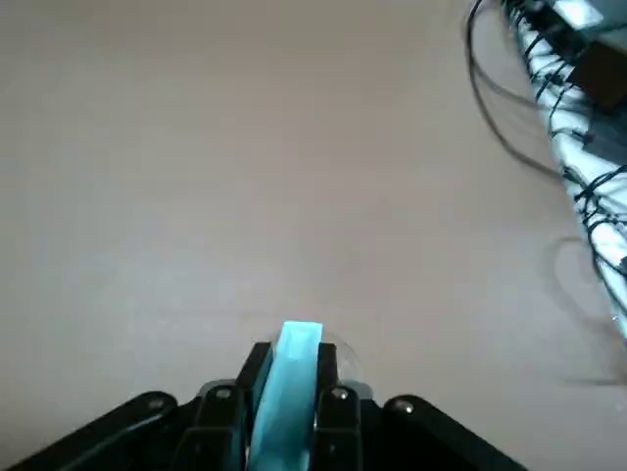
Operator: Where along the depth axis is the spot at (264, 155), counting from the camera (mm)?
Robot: About 538 mm.
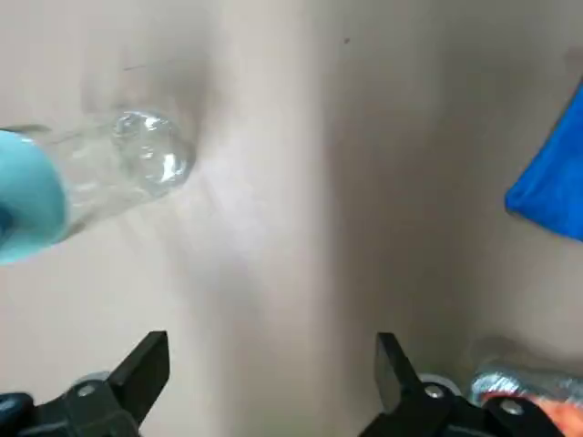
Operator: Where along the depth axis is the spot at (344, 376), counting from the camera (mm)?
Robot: About 391 mm.
